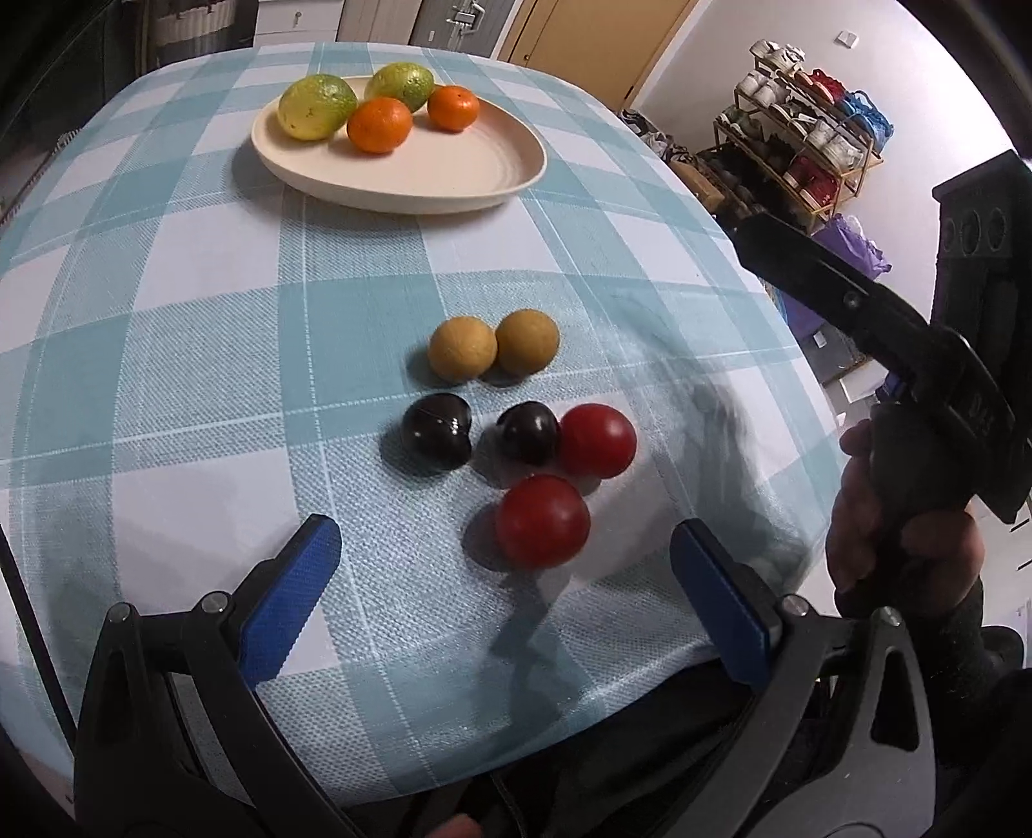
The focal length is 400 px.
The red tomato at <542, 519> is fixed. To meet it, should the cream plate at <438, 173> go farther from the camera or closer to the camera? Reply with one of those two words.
Closer.
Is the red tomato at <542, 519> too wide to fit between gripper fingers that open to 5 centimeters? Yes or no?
No.
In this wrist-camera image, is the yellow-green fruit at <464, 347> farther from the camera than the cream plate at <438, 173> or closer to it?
Closer.
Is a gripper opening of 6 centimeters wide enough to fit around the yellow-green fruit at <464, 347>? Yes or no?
Yes.
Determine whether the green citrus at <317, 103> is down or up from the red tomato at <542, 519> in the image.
Up.
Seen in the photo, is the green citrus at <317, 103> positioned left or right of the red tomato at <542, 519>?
Left.
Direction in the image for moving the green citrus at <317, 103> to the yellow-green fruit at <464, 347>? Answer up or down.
Down.
